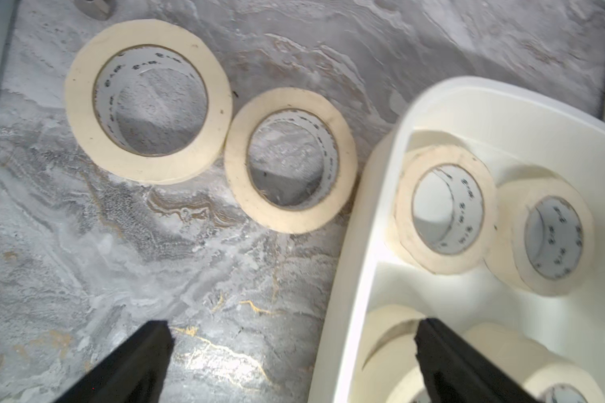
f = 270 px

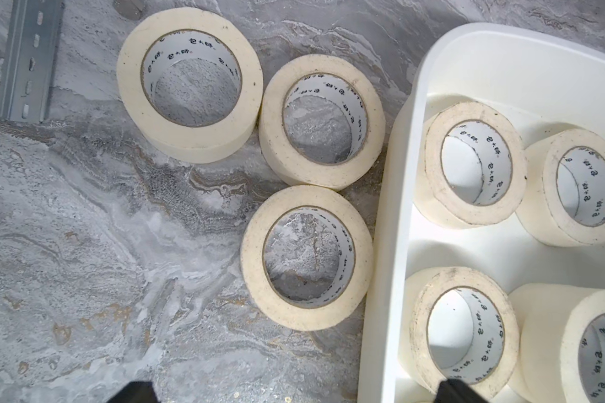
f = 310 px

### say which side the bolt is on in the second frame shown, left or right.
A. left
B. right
A

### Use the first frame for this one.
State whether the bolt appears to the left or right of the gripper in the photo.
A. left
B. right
A

